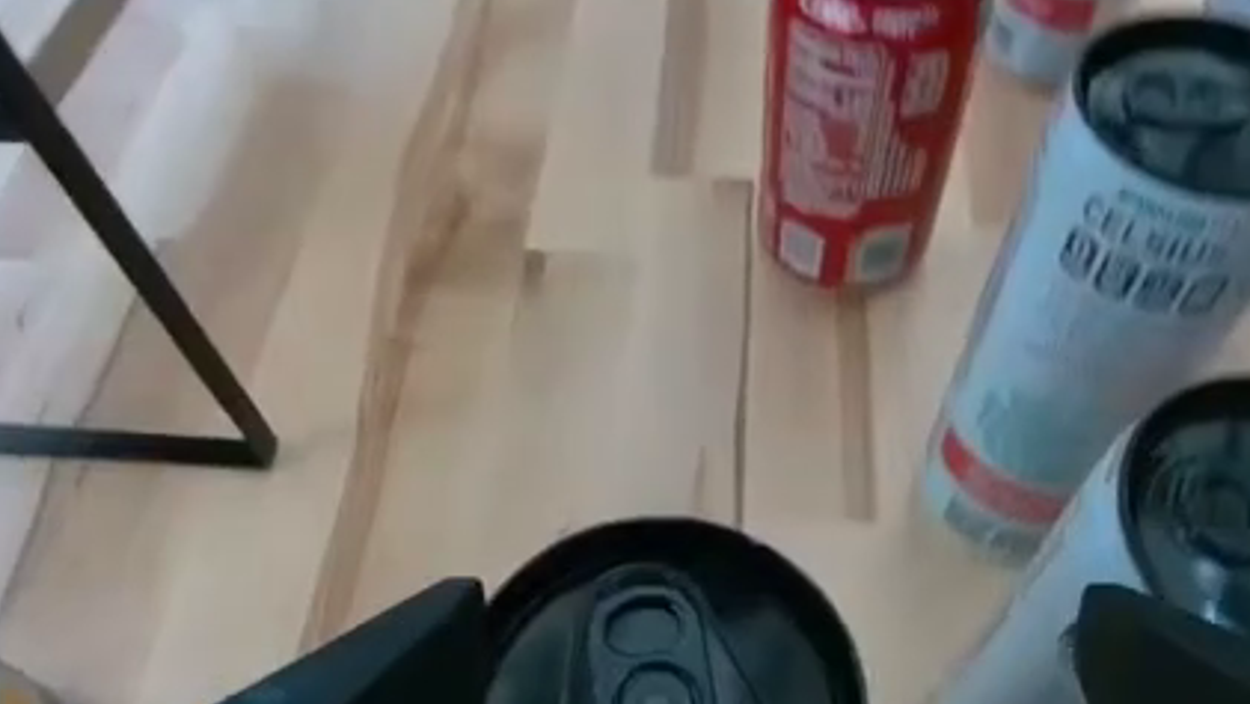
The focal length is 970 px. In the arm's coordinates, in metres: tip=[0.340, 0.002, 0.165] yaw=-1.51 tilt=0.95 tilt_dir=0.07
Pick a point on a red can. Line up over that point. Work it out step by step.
Red can: at (868, 90)
Going straight down, the gripper lands at: (776, 683)
Offset right in the picture ≈ 0.039 m
Offset up in the picture ≈ 0.202 m
Picture right, in the arm's axes = (cos(yaw), sin(yaw)) = (cos(-1.51), sin(-1.51)) = (0.061, -0.998)
Picture up, in the arm's axes = (-sin(yaw), cos(yaw)) = (0.998, 0.061)
Move = offset right × picture right + offset up × picture up = 0.039 × (0.061, -0.998) + 0.202 × (0.998, 0.061) = (0.204, -0.027) m
Target = tip + move = (0.340, 0.002) + (0.204, -0.027) = (0.544, -0.025) m
Length of the move = √(0.204² + (-0.027)²) = 0.206 m
Lined up before moving (within 0.02 m)? 0.206 ≥ 0.02, so no
